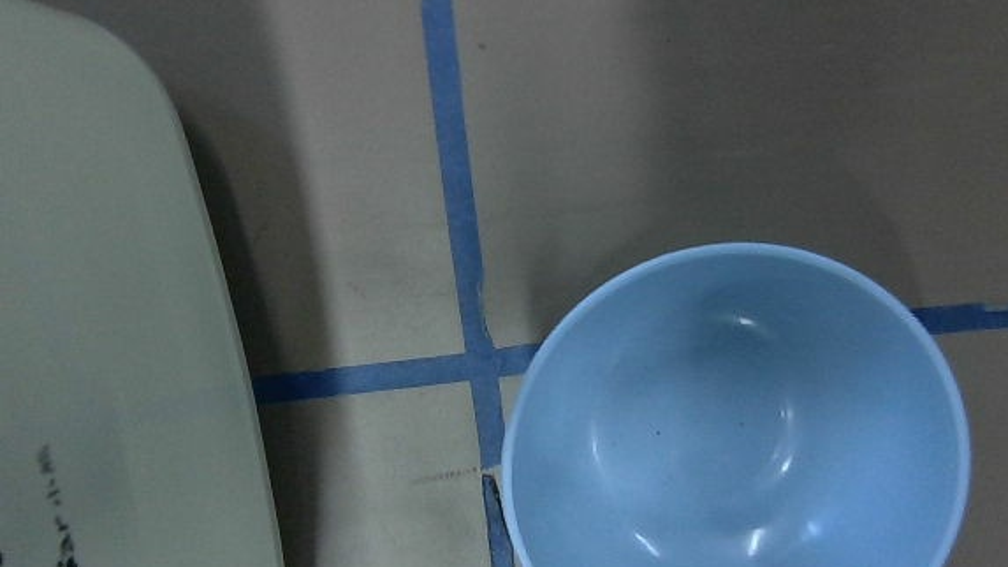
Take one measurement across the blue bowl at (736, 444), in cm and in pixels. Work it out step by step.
Physical span ≈ 13.7 cm
Edges: (504, 466), (968, 466)
Span in the image = 968 − 504 = 464 px
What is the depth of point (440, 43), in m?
0.269
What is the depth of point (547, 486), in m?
0.260
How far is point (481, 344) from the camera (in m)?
0.289
